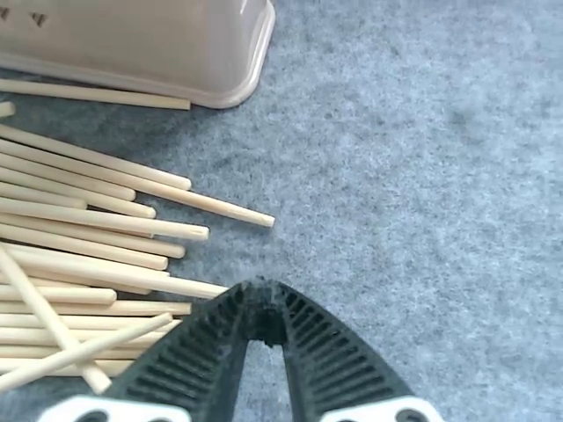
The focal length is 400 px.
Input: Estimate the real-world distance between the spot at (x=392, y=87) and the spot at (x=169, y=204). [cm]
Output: Roughly 11.9 cm.
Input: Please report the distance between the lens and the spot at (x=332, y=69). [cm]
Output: Roughly 19.7 cm.
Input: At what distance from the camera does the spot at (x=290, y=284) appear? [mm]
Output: Roughly 159 mm.
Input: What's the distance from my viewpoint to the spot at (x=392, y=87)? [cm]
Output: Roughly 19.4 cm.
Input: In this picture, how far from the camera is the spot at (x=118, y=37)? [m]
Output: Roughly 0.157 m.
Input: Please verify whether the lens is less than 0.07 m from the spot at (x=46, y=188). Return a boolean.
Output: False
